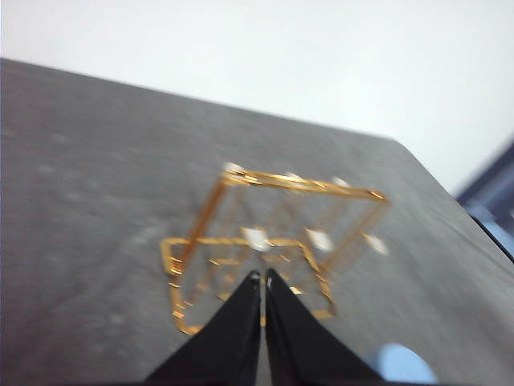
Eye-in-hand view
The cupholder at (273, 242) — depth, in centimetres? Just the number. 56.9
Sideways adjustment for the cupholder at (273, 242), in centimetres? right by 1.5
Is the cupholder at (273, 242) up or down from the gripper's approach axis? down
